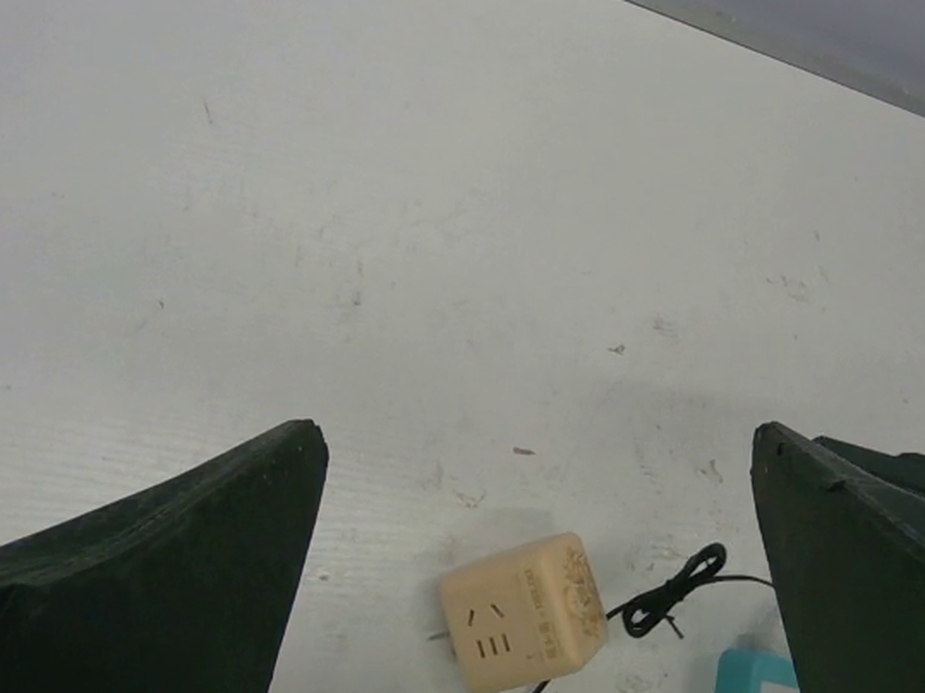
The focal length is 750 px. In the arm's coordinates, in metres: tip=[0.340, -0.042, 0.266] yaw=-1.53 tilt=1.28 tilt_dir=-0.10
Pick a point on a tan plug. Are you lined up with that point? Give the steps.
Tan plug: pixel (520, 599)
Where the gripper would land, going straight down: (346, 549)
Error right in the image ≈ 0.068 m
Error up in the image ≈ -0.025 m
Image right, in the arm's axes = (cos(yaw), sin(yaw)) = (cos(-1.53), sin(-1.53)) = (0.041, -0.999)
Image up, in the arm's axes = (-sin(yaw), cos(yaw)) = (0.999, 0.041)
Move = error right × image right + error up × image up = 0.068 × (0.041, -0.999) + (-0.025) × (0.999, 0.041) = (-0.022, -0.069) m
New position = tip + move = (0.340, -0.042) + (-0.022, -0.069) = (0.318, -0.111) m
Length of the move = √((-0.022)² + (-0.069)²) = 0.072 m
Lined up (within 0.02 m)? 0.072 ≥ 0.02, so no
